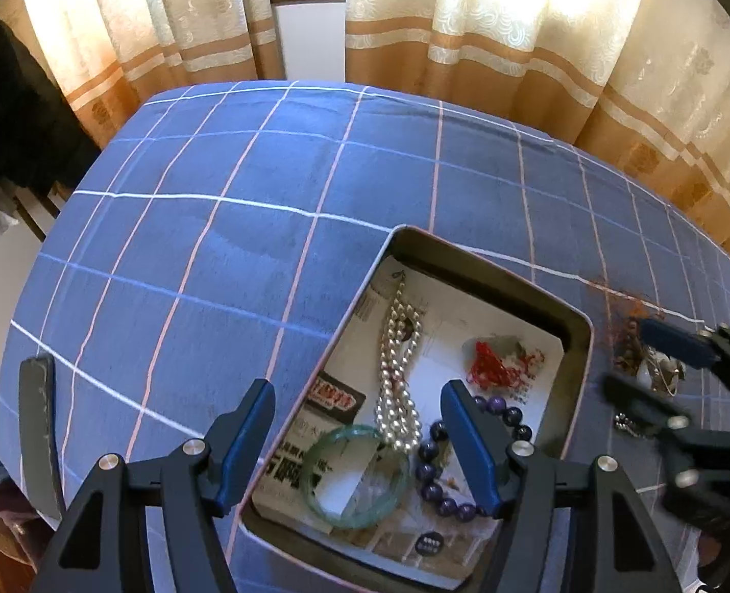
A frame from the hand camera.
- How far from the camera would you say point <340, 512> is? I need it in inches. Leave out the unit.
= 6.2
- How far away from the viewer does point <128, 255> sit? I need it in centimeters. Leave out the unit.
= 22.2
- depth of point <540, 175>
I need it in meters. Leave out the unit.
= 0.274
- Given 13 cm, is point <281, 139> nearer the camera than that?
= no
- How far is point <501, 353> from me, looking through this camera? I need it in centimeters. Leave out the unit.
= 19.8
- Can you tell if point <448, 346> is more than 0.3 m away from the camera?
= no
